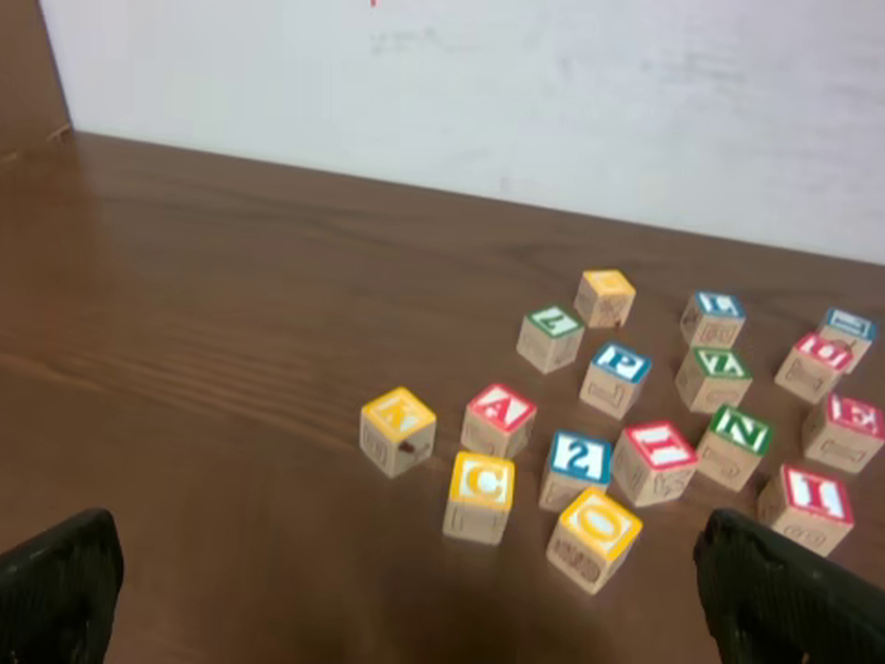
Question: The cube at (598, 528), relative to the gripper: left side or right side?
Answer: right

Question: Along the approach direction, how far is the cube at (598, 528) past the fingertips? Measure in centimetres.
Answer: 13.6 cm from the fingertips.

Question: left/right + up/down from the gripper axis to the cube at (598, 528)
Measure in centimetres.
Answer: Go 8.9 cm right and 12.9 cm down.

